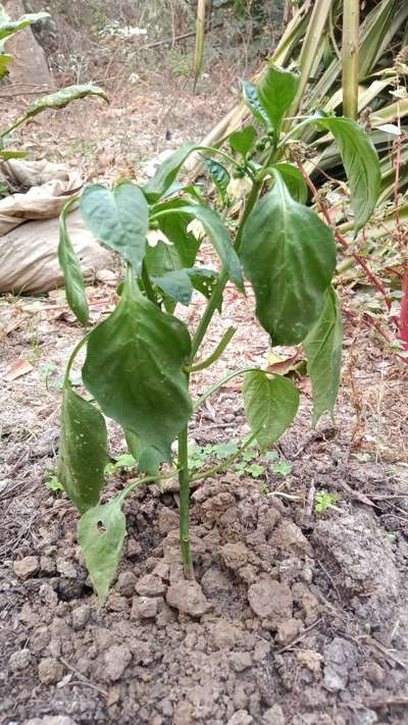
- How far is the green leaf at (142, 370) from where the picture was taken?
- 51.9 cm.
- Estimate the true distance between the green stem at (185, 505) and the green leaf at (142, 370).
- 17.9 cm.
- The spot at (367, 481) and the spot at (328, 379): distance?
- 21.8 cm.
